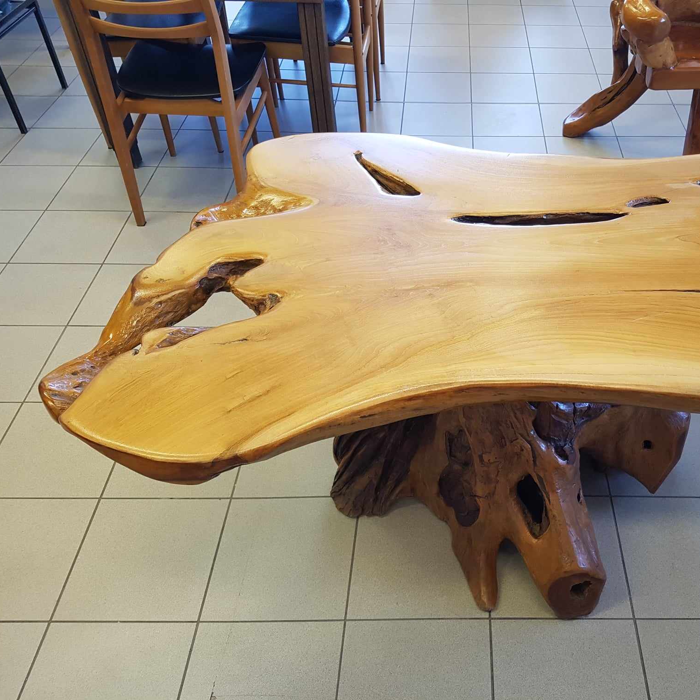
(1) Guess the length of the beige floor tile @ (143, 561).
A) 0.9 meters
B) 0.4 meters
C) 2.0 meters
D) 0.2 meters
Solution: B) 0.4 meters
(2) Tell me the width of the beige floor tile @ (143, 561) in the real world.
A) 0.6 meters
B) 0.3 meters
C) 1.2 meters
D) 0.2 meters
Solution: B) 0.3 meters
(3) Quick question, how long is the black padded seat cushion @ (184, 69)?
A) 0.8 meters
B) 0.2 meters
C) 0.1 meters
D) 0.4 meters
Solution: D) 0.4 meters
(4) Determine whether the beige floor tile @ (143, 561) or the black padded seat cushion @ (184, 69) is closer to the camera.
A) the beige floor tile
B) the black padded seat cushion
Solution: A) the beige floor tile
